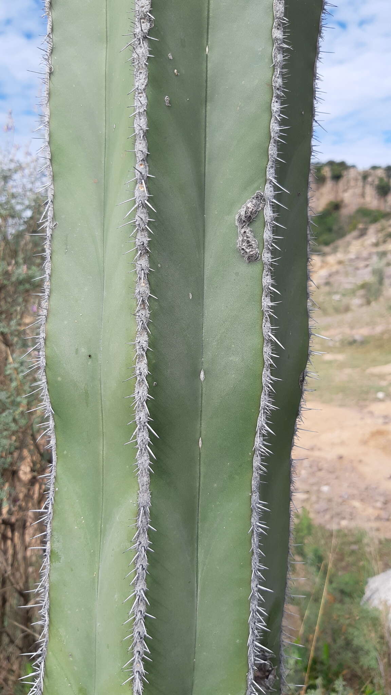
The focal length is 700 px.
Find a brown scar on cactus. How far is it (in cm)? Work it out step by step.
Location: (244, 228)
Edges: (245, 261), (254, 193)
Apparent span = √((254 - 245)² + (261 - 193)²) = 69 px
Real span ≈ 4.2 cm
Distance = focal length × real span / apparent span = 700 × 4.2 / 69 = 42.6 cm
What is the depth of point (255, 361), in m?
0.44
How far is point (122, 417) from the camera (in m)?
0.44
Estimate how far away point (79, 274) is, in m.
0.47
